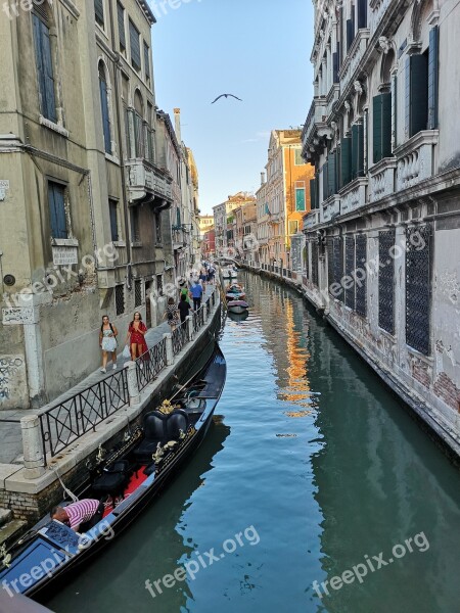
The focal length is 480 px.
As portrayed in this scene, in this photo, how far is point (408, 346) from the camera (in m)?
8.70

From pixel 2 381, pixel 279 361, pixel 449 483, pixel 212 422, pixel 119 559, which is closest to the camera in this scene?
pixel 119 559

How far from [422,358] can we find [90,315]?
6429 millimetres

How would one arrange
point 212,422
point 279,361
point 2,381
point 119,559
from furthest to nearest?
point 279,361 → point 212,422 → point 2,381 → point 119,559

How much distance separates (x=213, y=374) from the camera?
34.4ft

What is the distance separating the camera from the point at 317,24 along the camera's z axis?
2025 cm

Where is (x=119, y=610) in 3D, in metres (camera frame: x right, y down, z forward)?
(-1.04, 2.86, 4.54)

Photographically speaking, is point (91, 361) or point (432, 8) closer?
point (432, 8)

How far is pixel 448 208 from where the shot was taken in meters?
6.67

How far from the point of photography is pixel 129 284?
504 inches

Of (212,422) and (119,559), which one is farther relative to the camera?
(212,422)

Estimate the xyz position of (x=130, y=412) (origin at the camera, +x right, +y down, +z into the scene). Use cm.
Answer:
(-160, 170, 776)

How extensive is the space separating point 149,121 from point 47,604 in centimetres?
1453

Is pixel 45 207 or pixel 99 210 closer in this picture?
pixel 45 207

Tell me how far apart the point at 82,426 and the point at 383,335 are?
6.61 m

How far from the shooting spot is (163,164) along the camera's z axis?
18469mm

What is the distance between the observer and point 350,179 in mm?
13812

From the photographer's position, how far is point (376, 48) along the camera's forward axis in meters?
10.3

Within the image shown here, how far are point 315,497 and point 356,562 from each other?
1354 millimetres

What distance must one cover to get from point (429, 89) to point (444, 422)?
5063 millimetres

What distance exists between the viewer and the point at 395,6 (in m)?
8.70

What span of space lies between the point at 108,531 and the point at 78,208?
6466mm

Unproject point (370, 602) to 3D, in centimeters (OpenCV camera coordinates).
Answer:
(132, 278, 452)
